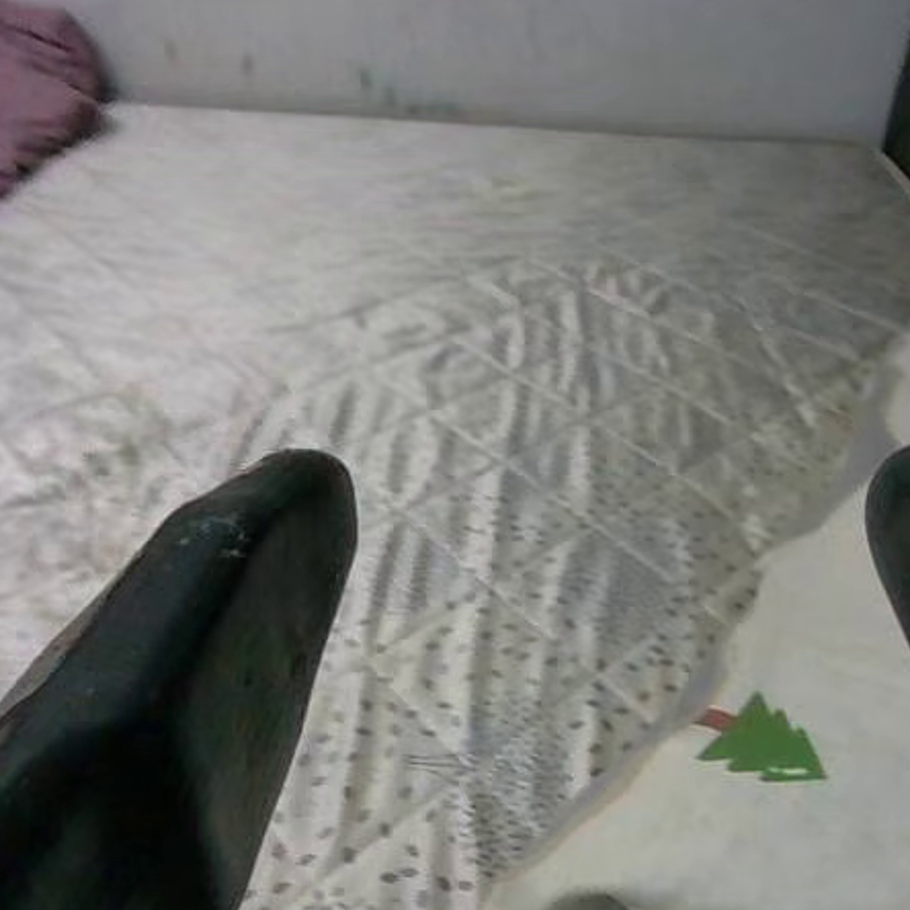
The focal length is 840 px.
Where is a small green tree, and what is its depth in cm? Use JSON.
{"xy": [763, 740], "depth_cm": 33.7}
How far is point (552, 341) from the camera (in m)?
0.802
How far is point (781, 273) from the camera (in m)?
0.941
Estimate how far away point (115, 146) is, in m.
1.116
